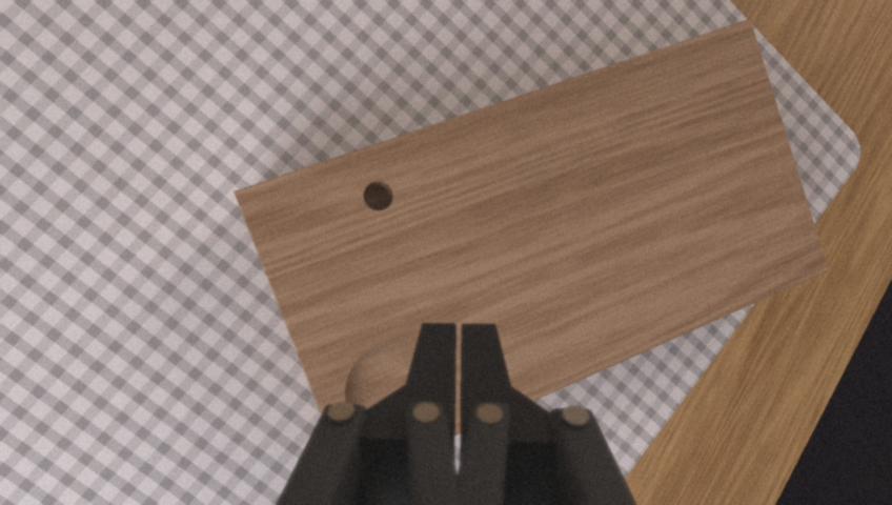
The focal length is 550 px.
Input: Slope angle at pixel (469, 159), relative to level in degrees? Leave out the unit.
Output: 0
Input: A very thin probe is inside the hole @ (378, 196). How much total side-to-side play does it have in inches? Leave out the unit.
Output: 0.4
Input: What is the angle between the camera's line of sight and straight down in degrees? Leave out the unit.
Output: 11
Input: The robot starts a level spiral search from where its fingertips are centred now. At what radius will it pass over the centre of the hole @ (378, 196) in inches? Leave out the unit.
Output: 1.8
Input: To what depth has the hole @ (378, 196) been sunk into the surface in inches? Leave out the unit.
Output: 0.4
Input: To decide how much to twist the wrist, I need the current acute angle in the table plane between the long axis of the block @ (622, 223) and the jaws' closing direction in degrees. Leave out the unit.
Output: 21
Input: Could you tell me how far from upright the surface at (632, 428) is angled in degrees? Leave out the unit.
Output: 90
